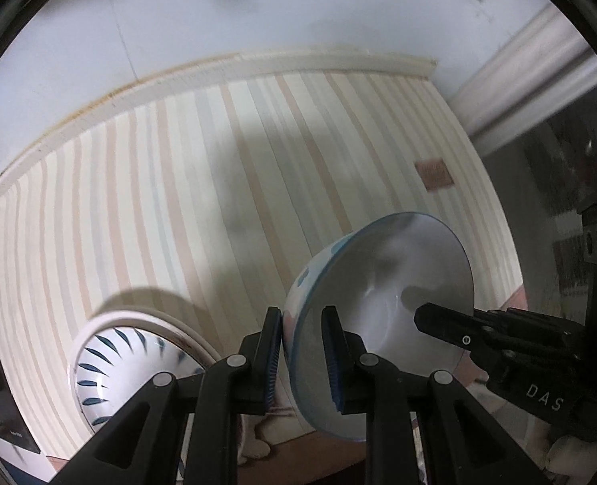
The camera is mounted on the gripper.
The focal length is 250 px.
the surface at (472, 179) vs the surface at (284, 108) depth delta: 5.0 centimeters
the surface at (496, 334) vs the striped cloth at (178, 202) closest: the surface at (496, 334)
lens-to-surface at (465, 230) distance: 31.2 centimeters
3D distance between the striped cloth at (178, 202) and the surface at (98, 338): 16.9 centimeters
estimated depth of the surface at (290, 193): 26.7 centimeters
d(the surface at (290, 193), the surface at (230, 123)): 12.2 centimeters
